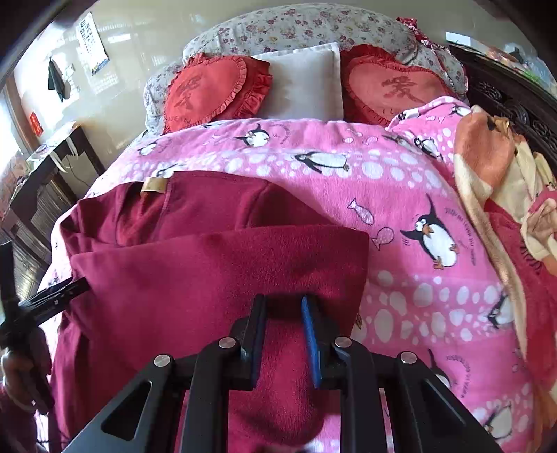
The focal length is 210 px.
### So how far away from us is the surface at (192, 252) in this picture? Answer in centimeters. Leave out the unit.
14.5

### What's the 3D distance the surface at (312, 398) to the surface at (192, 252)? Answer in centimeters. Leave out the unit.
12.3

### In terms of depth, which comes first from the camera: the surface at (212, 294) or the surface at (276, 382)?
surface at (276, 382)

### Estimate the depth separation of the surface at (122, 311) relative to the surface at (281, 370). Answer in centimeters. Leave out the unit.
4.6

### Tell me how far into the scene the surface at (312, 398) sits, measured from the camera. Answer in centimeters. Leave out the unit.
9.7

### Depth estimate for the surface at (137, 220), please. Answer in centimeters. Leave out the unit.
20.3

